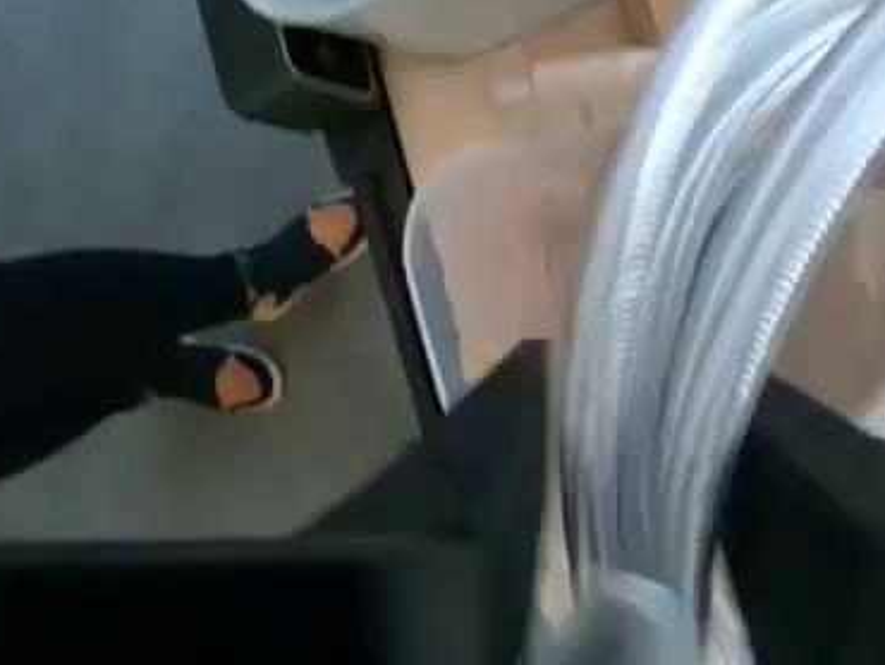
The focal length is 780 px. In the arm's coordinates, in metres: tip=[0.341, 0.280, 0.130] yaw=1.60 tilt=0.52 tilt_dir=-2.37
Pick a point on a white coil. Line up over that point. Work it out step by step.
White coil: at (639, 367)
Spot straight below the gripper: (630, 367)
Gap right in the picture: about 0.008 m
Gap up in the picture: about 0.004 m
Picture right, in the arm's axes = (cos(yaw), sin(yaw)) = (cos(1.60), sin(1.60)) = (-0.029, 1.000)
Picture up, in the arm's axes = (-sin(yaw), cos(yaw)) = (-1.000, -0.029)
Move = gap right * picture right + gap up * picture up = 0.008 * (-0.029, 1.000) + 0.004 * (-1.000, -0.029) = (-0.004, 0.008) m
New position = tip + move = (0.341, 0.280) + (-0.004, 0.008) = (0.337, 0.288) m
Distance to move = sqrt((-0.004)^2 + 0.008^2) = 0.009 m
Lined up to begin with (within 0.02 m)? 0.009 < 0.02, so yes
